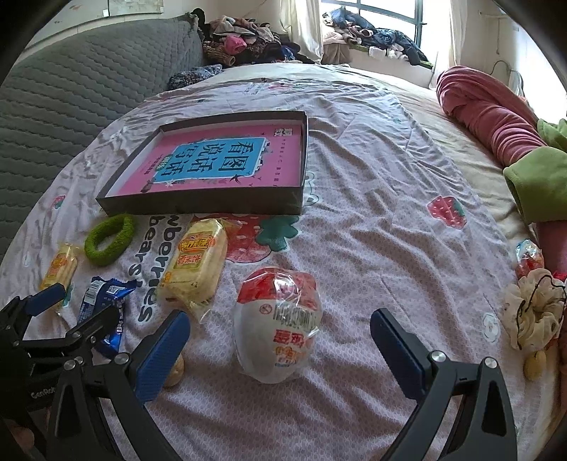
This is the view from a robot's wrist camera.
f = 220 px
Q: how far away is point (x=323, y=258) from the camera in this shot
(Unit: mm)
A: 188 mm
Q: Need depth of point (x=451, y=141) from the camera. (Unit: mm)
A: 368 mm
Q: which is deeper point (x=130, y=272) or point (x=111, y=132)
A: point (x=111, y=132)
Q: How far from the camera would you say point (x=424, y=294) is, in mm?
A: 157 mm
